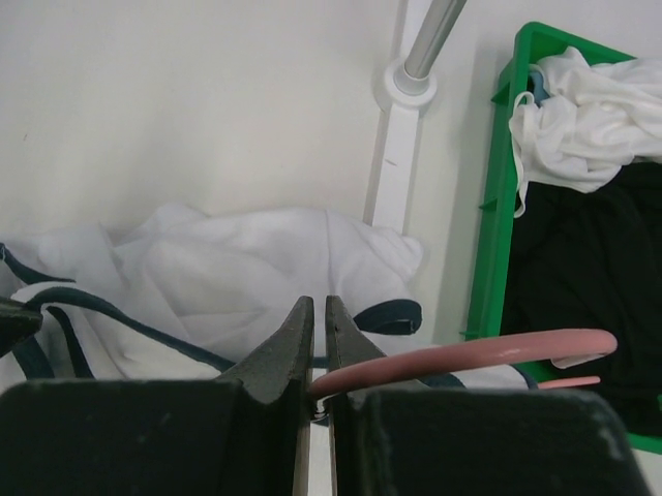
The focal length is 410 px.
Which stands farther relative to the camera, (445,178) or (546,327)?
(445,178)

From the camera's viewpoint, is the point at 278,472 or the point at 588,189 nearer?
the point at 278,472

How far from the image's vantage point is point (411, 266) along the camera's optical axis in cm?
34.5

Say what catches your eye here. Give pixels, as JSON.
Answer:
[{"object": "salmon-pink wire hanger", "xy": [465, 354]}]

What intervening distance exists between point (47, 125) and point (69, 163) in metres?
0.041

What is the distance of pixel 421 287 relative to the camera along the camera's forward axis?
37.9cm

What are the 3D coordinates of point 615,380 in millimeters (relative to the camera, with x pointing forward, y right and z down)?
(347, 247, 112)

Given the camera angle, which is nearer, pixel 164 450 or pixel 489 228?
pixel 164 450

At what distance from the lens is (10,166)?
337 millimetres

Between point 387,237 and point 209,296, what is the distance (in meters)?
0.153

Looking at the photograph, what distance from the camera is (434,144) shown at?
0.414m

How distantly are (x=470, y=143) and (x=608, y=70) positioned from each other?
0.467 feet

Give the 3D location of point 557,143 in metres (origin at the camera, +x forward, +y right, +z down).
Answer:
(0.358, 0.201, -0.097)

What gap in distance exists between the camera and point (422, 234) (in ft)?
1.282

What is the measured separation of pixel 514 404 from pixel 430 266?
0.361m

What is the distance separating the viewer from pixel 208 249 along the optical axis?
28.0cm

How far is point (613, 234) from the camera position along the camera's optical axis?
34.5 cm

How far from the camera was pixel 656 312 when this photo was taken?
33.5 cm
